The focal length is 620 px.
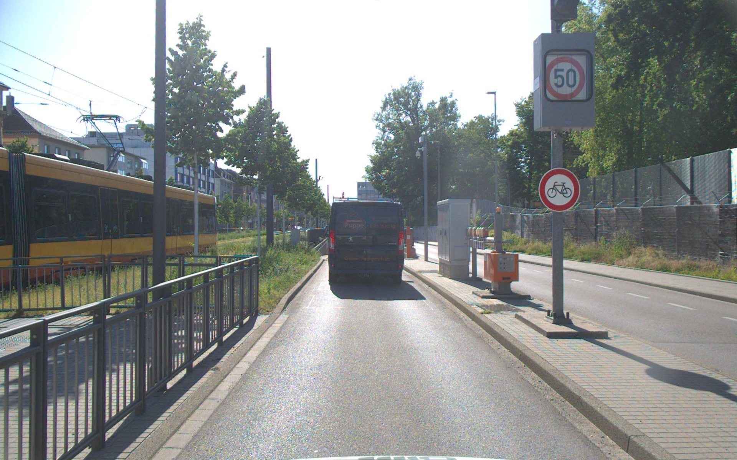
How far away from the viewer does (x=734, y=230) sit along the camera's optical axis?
19156 mm

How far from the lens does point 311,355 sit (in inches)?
283

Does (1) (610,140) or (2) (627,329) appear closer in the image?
(2) (627,329)

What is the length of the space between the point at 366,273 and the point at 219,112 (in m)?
5.19

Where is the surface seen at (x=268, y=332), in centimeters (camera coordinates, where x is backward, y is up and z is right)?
(-856, -140, -147)

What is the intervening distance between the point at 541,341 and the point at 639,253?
57.0 feet

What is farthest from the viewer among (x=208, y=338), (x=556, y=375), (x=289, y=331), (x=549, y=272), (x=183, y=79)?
(x=549, y=272)

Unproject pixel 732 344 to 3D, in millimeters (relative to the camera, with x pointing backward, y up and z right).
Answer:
(-8364, -1521, 4833)

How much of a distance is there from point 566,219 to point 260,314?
26.2 m

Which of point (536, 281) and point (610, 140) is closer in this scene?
point (536, 281)

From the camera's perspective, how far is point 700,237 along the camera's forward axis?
20.9m

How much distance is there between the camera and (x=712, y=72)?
75.1ft

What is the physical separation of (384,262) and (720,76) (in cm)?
2083

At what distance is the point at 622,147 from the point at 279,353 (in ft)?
155

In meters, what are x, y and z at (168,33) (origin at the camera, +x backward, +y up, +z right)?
(-5.83, 1.73, -1.94)

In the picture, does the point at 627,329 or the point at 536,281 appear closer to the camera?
the point at 627,329

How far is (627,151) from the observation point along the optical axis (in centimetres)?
5002

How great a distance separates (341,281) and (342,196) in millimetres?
2237

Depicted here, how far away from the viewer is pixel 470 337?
8401mm

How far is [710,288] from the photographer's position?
14987mm

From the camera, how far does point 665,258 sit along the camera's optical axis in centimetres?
2130

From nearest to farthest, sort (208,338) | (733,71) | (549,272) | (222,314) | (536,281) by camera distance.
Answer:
(208,338)
(222,314)
(536,281)
(549,272)
(733,71)

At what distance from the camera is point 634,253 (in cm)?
2344
